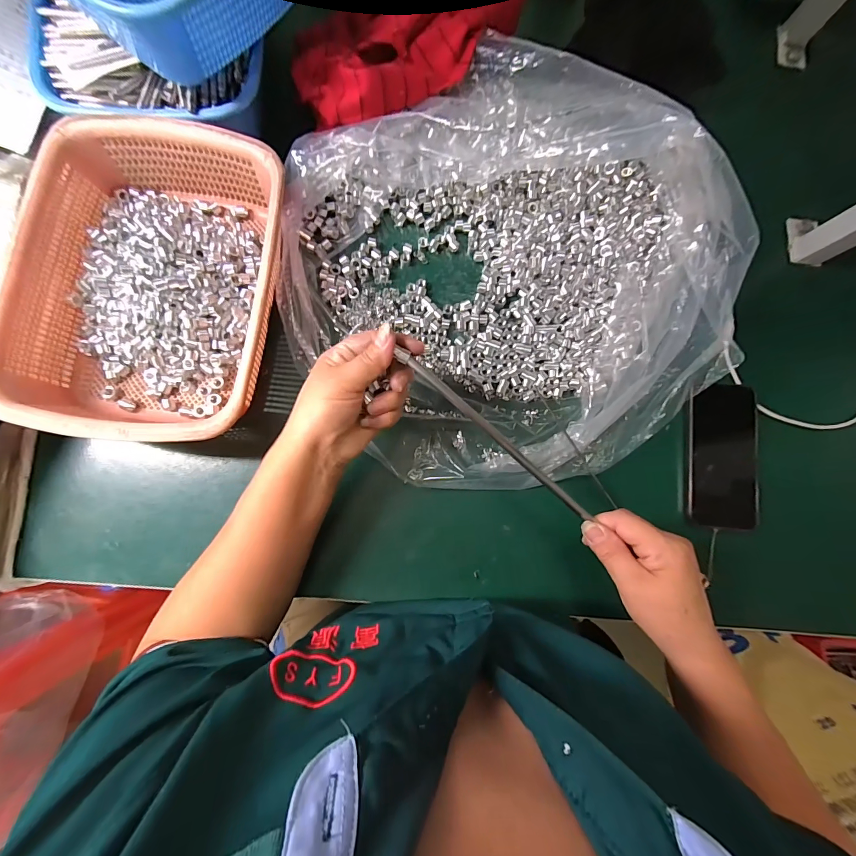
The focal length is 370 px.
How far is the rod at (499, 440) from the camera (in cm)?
30.5
